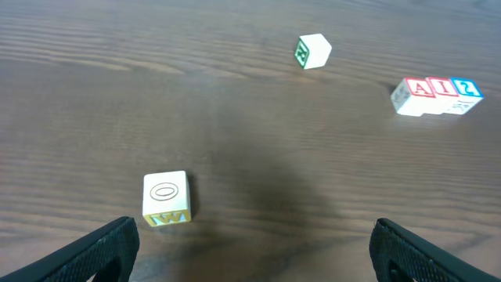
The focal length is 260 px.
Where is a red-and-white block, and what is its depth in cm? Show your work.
Position in the image: (415, 100)
Opposite edges: (416, 78), (416, 116)
Span in the image = 116 − 78 = 38 px
True span ≈ 4.3 cm
Depth = focal length × true span / span in the image = 260 × 4.3 / 38 = 29.4 cm
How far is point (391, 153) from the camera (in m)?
0.261
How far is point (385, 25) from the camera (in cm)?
41.1
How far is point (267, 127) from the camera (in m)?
0.261
